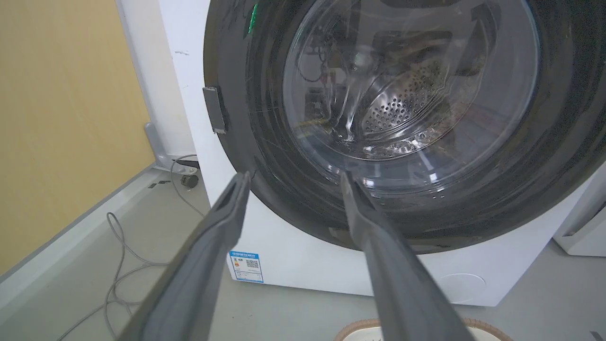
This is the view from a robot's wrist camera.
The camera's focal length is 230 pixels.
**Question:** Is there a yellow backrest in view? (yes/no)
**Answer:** no

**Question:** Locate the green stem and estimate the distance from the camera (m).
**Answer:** No green stem in view, so I can't say.

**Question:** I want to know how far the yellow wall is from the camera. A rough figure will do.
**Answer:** Depth: 0.64 m.

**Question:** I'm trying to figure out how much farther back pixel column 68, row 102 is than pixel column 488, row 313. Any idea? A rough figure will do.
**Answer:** Looks like 0.15 m.

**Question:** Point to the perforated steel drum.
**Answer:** column 402, row 114

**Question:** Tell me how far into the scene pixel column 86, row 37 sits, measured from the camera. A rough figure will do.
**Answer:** Looks like 0.66 m.

